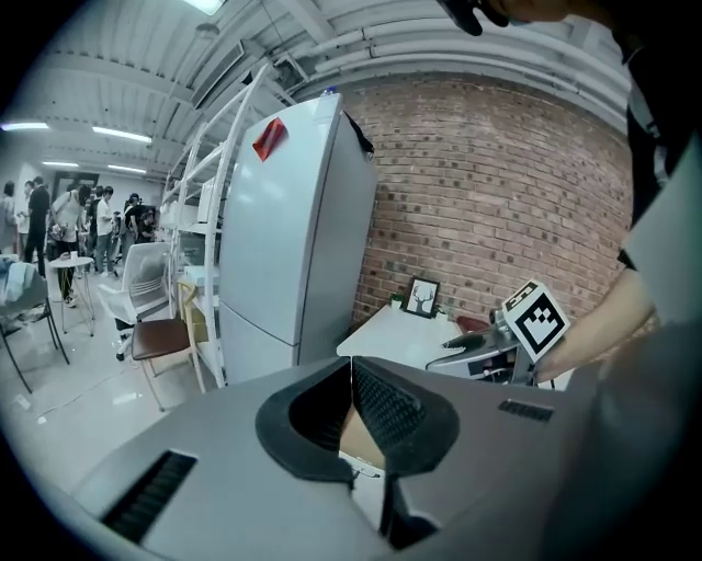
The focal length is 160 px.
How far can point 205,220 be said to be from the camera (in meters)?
0.717

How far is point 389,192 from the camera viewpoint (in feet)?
3.029

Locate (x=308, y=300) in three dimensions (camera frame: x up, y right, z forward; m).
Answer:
(-0.080, -0.136, 0.546)

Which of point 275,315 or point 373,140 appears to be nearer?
point 275,315

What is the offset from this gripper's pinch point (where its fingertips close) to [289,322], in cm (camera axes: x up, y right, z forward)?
(-9.0, -19.7, 38.5)

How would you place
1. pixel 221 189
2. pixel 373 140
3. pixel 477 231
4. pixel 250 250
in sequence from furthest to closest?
pixel 373 140, pixel 477 231, pixel 221 189, pixel 250 250

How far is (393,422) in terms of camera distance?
64mm

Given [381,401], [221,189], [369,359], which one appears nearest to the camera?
[381,401]

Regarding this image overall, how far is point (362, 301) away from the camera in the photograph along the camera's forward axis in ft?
3.437

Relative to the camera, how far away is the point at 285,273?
0.483 metres

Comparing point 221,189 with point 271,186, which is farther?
point 221,189

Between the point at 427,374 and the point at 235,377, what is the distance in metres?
1.074

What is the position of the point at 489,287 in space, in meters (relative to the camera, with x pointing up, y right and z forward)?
(-0.056, 0.750, 0.732)

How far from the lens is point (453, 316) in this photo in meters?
0.823

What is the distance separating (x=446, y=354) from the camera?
495 mm

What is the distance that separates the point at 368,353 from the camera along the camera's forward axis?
0.453m

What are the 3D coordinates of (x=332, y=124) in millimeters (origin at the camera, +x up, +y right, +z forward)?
(466, -49, 398)

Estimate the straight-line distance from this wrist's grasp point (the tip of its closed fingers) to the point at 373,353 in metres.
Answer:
0.393

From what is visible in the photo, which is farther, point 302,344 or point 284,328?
point 302,344

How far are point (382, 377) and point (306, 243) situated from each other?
429 millimetres

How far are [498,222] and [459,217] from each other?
222mm

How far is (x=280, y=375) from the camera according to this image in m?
0.078

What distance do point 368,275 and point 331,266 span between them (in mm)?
425

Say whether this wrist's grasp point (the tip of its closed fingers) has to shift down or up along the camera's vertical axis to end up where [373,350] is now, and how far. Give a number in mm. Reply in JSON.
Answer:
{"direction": "down", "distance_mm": 168}

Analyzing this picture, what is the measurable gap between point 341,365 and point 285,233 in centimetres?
45.9

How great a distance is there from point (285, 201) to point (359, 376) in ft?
1.685

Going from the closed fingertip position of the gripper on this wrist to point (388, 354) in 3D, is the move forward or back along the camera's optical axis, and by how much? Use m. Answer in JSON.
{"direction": "forward", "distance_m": 0.354}
